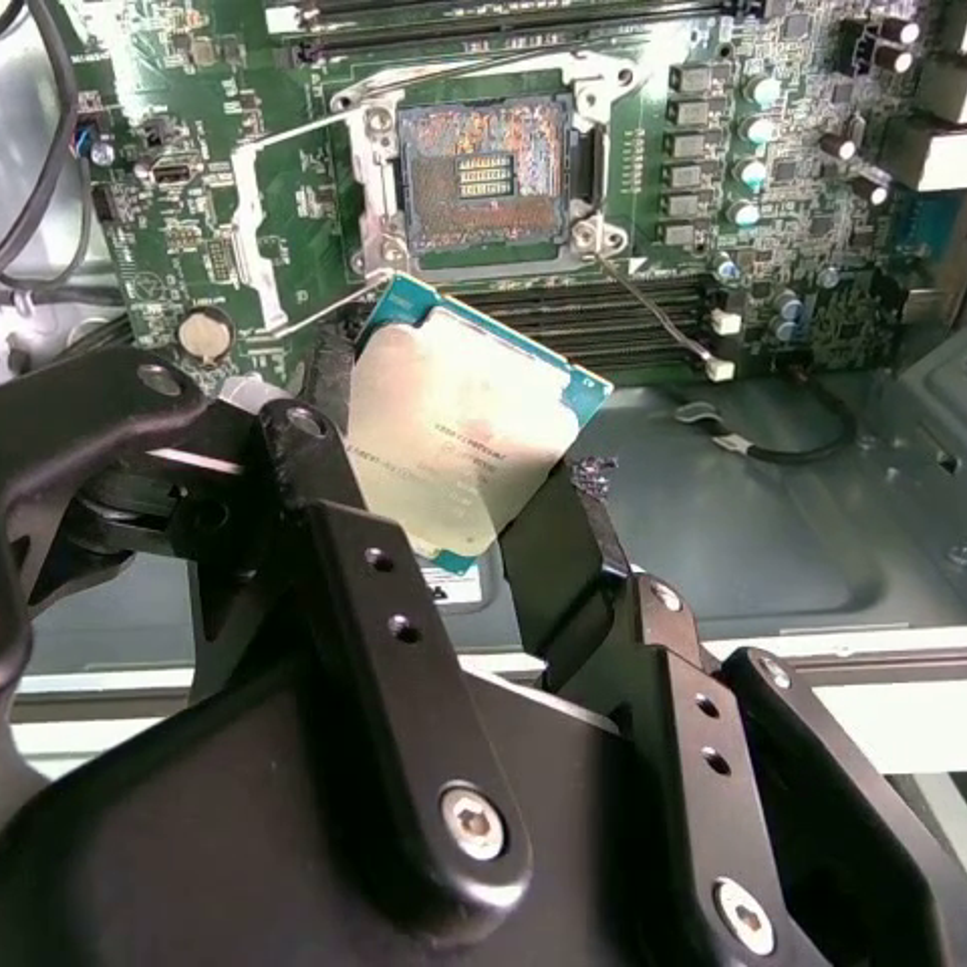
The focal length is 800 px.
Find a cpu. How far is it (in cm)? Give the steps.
Position in the image: (464, 432)
Edges: (352, 377), (540, 483)
Apparent size = √((540 − 352)² + (483 − 377)²) = 216 px
Physical size ≈ 4.1 cm
Distance from the camera = focal length × physical size ÷ apparent size = 800 × 4.1 ÷ 216 = 15.2 cm
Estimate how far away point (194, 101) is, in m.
0.27
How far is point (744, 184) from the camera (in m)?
0.28
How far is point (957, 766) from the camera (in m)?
0.22
